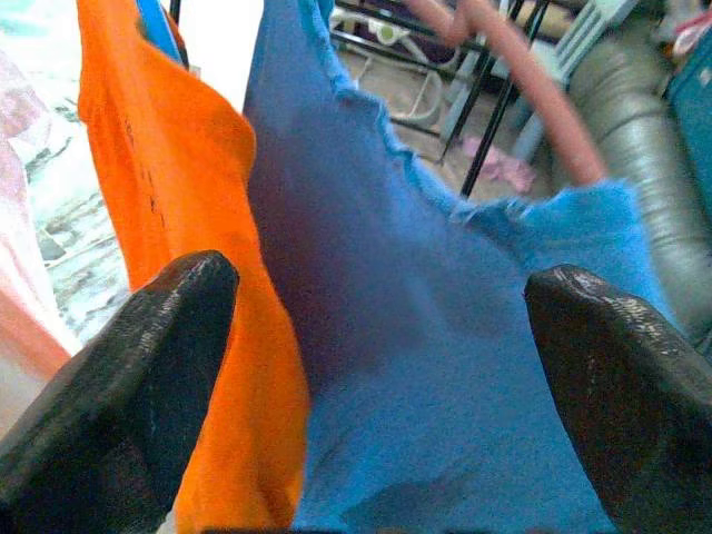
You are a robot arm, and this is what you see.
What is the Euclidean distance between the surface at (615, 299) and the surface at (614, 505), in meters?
about 0.032 meters
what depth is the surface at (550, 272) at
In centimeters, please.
about 9.2 centimeters
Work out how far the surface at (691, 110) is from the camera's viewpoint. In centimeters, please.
about 84.5 centimeters
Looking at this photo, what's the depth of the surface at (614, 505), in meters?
about 0.071 meters
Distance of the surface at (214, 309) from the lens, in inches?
about 3.5 inches
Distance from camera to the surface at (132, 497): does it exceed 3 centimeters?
yep
